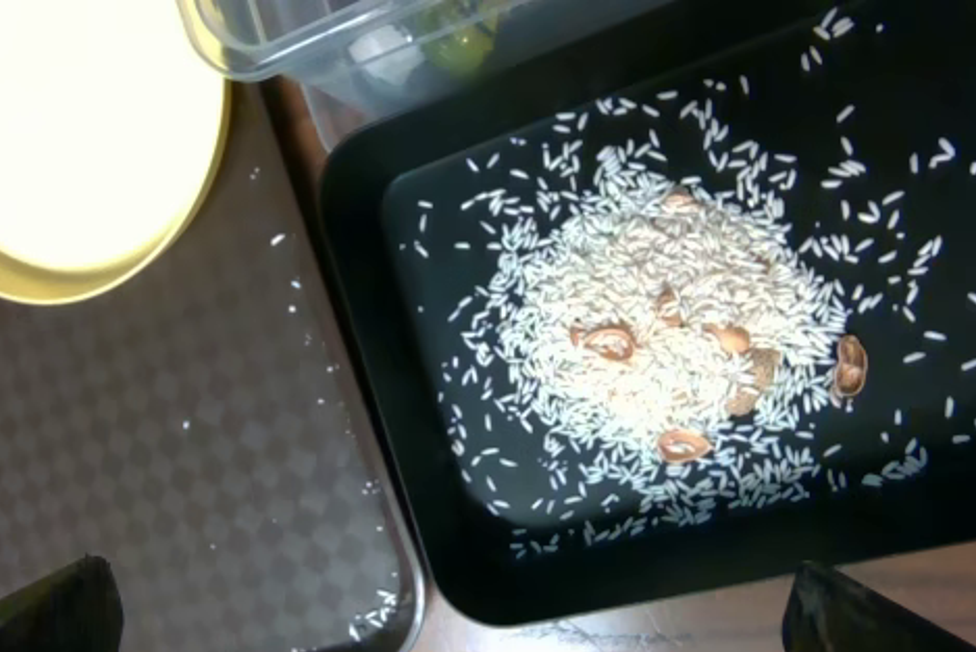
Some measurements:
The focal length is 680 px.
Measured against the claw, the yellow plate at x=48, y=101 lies left.
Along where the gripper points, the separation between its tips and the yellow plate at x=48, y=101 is 259 millimeters.
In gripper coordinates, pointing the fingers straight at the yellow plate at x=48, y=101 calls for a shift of 184 millimeters to the left and 57 millimeters up.
